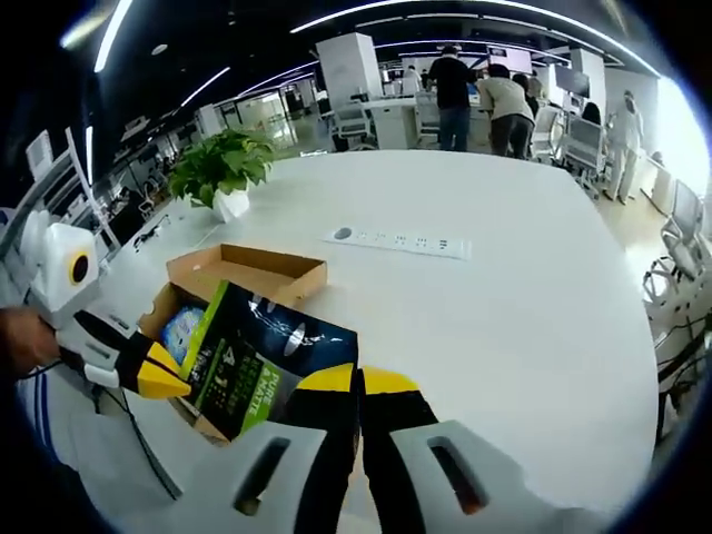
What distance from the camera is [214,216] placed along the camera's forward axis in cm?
79.0

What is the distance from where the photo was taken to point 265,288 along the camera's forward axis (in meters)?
0.357

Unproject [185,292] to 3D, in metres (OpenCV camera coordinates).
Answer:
(-0.313, 0.053, 0.342)

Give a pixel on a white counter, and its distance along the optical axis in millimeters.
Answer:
[523,312], 279 millimeters

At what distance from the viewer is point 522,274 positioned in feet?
1.076

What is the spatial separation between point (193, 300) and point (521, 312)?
0.543 meters

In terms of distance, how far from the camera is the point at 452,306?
0.321m

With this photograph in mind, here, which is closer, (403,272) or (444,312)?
(444,312)

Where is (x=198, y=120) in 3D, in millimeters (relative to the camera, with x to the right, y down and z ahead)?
(-4406, -3966, 4517)

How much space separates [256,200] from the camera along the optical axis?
0.786 meters

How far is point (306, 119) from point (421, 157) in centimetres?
498.7

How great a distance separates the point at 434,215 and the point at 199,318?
50.7 centimetres

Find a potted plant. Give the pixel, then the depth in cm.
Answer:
(221,171), 56.8 cm

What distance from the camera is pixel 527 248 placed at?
36.4cm

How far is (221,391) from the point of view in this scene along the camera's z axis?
13.7cm

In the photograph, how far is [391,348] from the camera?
0.294m

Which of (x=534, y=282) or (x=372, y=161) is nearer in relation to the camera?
(x=534, y=282)

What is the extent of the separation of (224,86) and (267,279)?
7.197 metres

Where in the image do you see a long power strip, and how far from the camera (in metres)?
(398, 240), 0.454 metres

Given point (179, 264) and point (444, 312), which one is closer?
point (444, 312)
